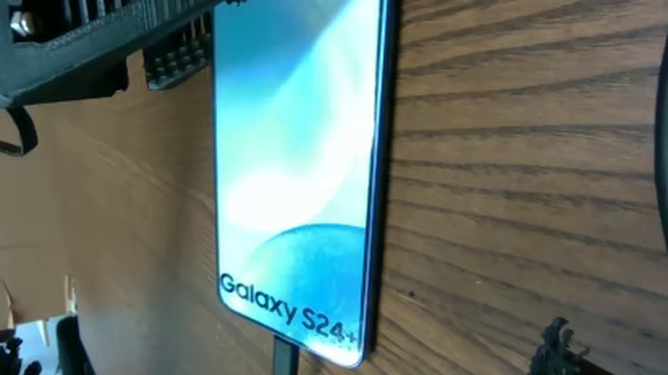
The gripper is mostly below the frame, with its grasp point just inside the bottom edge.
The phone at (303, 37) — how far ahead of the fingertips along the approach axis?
About 11.4 cm, forward only.
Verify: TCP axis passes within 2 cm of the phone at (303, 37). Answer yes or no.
no
